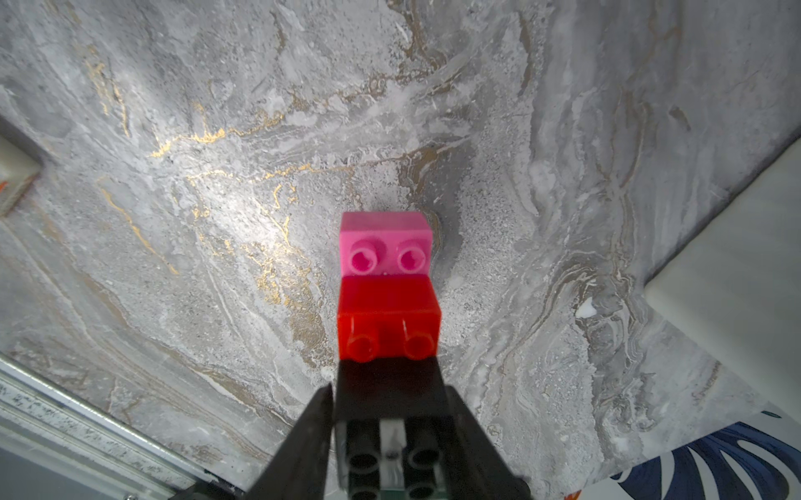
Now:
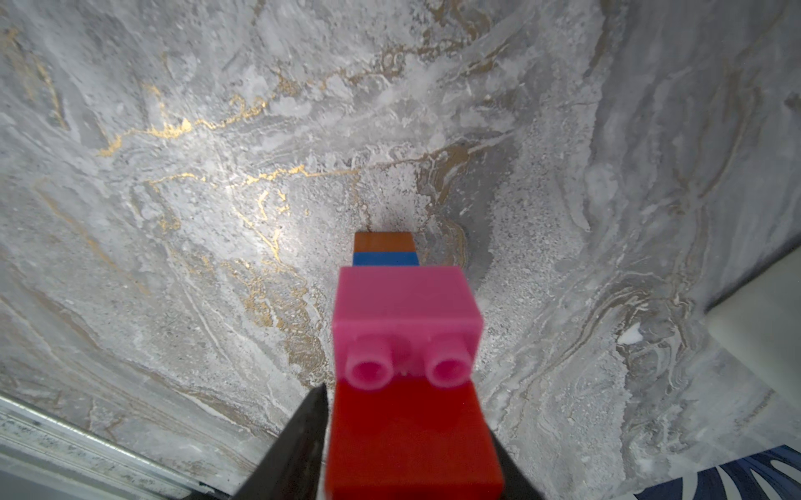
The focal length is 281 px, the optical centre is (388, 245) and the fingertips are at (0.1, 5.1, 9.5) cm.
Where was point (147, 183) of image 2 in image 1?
[186, 178]
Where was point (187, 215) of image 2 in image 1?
[215, 205]
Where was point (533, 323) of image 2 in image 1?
[502, 298]
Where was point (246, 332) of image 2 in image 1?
[257, 310]
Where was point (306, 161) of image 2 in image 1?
[312, 160]
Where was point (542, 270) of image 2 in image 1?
[504, 250]
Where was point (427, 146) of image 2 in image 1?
[405, 147]
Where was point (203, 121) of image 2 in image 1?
[234, 129]
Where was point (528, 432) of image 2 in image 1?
[509, 409]
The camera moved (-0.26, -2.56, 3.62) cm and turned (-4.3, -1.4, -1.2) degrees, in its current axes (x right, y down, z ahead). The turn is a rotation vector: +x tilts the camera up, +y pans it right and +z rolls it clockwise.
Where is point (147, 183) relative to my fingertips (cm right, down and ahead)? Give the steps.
Match in image 1: (186, 178)
Lens distortion: small
With the camera's turn undone = (186, 178) rotated by (4.3, 1.4, 1.2) degrees = (194, 152)
Disparity in x = 194 - 147 = 47 px
Pixels from centre = 194 - 388 = -194 px
Depth = (focal length · move right - pixels from centre · move ahead) / disparity = (281 · (-0.26) - (-194) · 3.62) / 47 = (-73.06 - (-702.28)) / 47 = 629.22 / 47 = 13.4 cm
Right of the camera ≈ -11.5 cm
Down from the camera ≈ -2.8 cm
Offset = (right, down, depth) - fingertips = (-11.5, -2.8, 13.4) - (0.1, 5.1, 9.5) = (-11.6, -7.9, 3.9) cm
Would closing now pinch that exact spot? no
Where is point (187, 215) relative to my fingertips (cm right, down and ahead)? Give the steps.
Match in image 1: (215, 205)
Lens distortion: small
With the camera's turn undone = (215, 205) rotated by (4.3, 1.4, 1.2) degrees = (223, 180)
Disparity in x = 223 - 187 = 36 px
Pixels from centre = 223 - 388 = -165 px
Depth = (focal length · move right - pixels from centre · move ahead) / disparity = (281 · (-0.26) - (-165) · 3.62) / 36 = (-73.06 - (-597.3)) / 36 = 524.24 / 36 = 14.6 cm
Right of the camera ≈ -10.5 cm
Down from the camera ≈ -1.4 cm
Offset = (right, down, depth) - fingertips = (-10.5, -1.4, 14.6) - (0.1, 5.1, 9.5) = (-10.6, -6.5, 5.1) cm
Would closing now pinch that exact spot? no
